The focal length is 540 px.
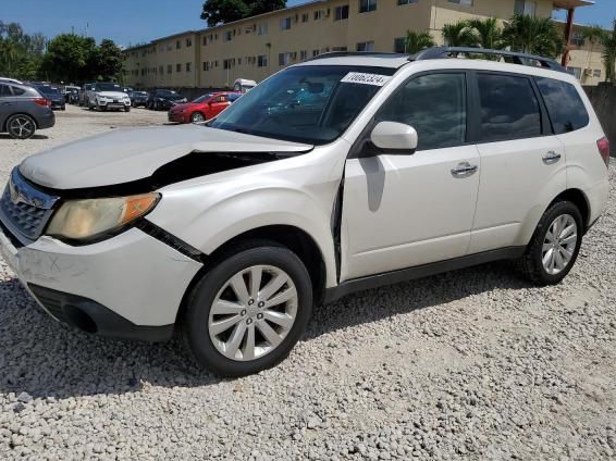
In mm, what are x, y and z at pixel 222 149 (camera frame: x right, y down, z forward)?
(-454, -432, 2899)

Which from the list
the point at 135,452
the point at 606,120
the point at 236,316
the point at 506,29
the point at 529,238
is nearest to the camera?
the point at 135,452

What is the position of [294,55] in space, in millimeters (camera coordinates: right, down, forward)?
(-1009, -13017, 40293)

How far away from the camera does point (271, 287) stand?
300cm

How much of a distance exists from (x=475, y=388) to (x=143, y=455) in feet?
5.93

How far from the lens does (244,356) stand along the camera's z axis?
3.04m

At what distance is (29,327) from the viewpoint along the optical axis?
3.48 meters

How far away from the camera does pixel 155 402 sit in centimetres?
286

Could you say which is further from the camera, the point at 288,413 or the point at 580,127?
the point at 580,127

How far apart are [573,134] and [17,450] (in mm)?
4434

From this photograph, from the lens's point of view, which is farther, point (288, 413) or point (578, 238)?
point (578, 238)

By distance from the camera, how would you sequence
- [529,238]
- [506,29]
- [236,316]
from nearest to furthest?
[236,316], [529,238], [506,29]

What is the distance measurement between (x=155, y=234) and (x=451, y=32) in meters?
24.7

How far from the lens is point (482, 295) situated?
14.7 ft

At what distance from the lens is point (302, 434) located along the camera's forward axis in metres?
2.67

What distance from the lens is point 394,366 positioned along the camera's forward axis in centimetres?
331

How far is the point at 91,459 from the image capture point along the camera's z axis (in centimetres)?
245

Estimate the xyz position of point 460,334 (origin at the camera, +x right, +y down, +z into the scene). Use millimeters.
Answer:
(1064, 723, 3776)

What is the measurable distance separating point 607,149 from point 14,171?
474 centimetres

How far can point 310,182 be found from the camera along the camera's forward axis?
3058mm

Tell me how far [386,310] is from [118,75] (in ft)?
233

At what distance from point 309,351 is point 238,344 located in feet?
2.02

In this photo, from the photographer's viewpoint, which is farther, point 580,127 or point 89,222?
point 580,127
